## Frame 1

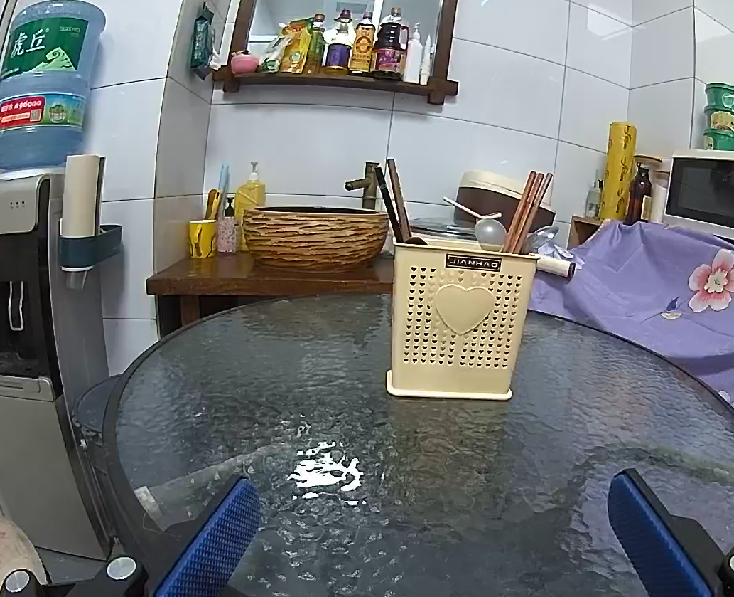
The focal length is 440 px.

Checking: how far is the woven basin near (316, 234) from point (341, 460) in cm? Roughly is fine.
72
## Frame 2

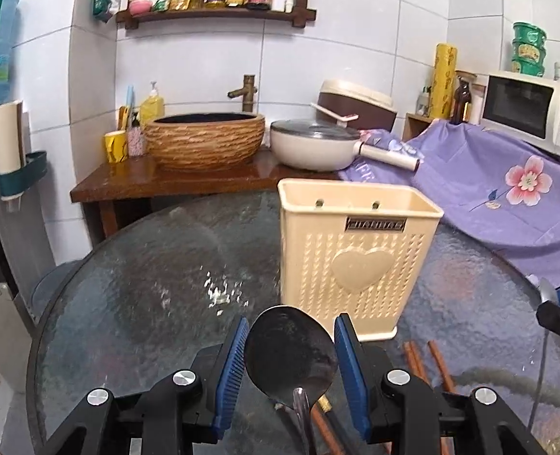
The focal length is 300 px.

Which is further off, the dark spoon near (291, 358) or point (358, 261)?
point (358, 261)
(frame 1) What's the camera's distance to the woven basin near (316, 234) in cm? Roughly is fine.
99
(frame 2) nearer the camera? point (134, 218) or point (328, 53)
point (134, 218)
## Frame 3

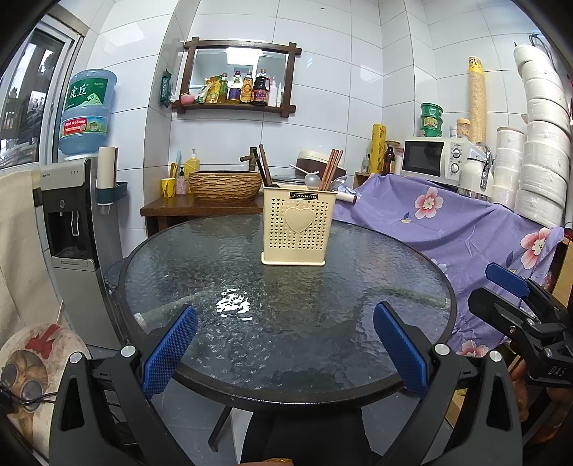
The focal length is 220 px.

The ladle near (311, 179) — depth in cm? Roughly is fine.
47
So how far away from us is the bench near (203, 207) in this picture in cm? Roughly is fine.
91
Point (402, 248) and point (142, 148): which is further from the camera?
point (142, 148)
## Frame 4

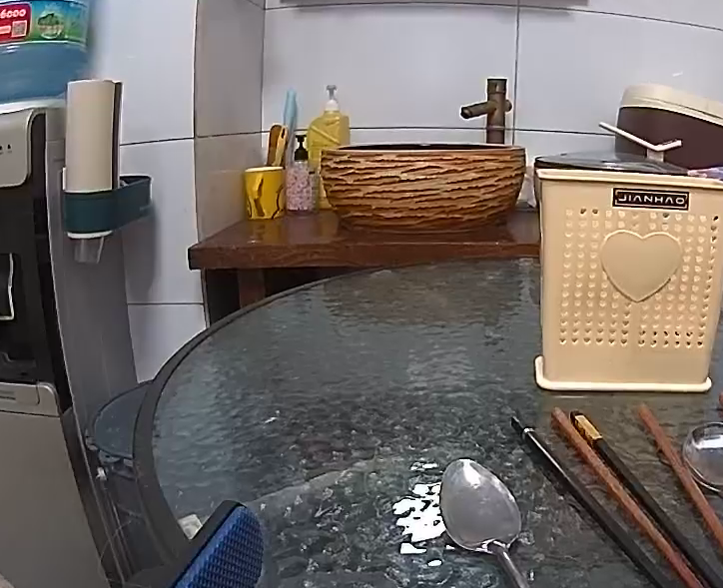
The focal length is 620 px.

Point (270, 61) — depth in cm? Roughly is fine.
138
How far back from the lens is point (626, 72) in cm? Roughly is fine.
128
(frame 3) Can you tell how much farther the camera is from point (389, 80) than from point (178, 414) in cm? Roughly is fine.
62
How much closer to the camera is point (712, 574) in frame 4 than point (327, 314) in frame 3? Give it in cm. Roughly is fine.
9
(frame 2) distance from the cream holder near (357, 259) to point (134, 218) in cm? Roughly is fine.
87
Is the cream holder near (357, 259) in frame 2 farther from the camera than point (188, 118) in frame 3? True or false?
False
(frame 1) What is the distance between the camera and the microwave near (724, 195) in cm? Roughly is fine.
83
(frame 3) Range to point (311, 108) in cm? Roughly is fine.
128
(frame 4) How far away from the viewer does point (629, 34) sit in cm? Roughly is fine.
126
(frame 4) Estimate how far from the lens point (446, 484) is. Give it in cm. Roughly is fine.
29
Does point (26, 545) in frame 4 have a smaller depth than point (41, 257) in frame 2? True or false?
False
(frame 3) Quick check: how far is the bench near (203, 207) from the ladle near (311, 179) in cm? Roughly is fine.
61
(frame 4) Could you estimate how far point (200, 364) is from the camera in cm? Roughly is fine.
52
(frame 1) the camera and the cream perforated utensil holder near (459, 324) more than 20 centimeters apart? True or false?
True
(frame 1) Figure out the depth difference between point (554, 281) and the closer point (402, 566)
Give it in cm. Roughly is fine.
74
